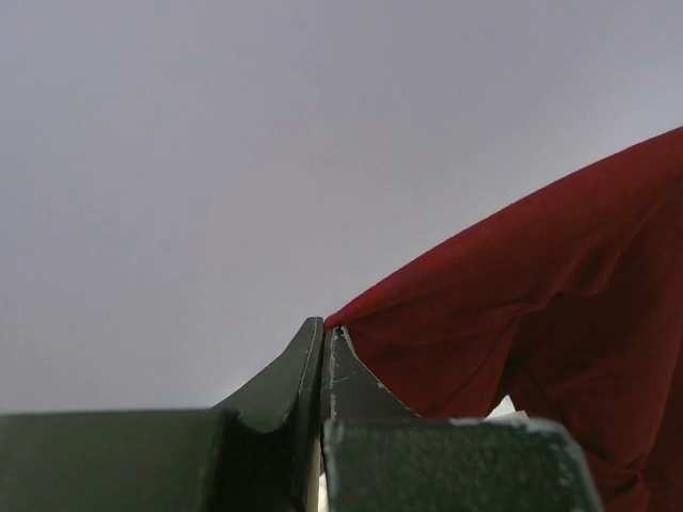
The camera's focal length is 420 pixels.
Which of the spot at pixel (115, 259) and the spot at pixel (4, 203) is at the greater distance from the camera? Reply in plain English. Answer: The spot at pixel (115, 259) lies farther out.
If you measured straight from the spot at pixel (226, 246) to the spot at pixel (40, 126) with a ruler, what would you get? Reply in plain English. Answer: About 18.6 cm apart.
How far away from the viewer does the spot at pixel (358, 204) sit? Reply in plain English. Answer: The camera is 47.6 cm from the spot at pixel (358, 204).
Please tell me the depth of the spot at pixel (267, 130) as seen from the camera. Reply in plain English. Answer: 38.6 cm or so.
